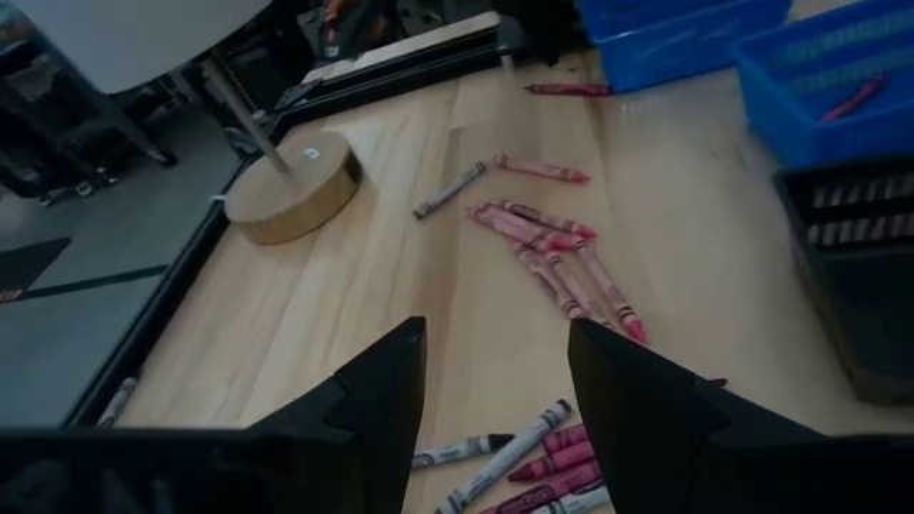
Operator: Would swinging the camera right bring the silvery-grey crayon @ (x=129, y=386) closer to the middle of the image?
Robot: no
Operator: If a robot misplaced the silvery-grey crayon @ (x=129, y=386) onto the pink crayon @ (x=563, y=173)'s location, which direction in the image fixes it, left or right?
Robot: left
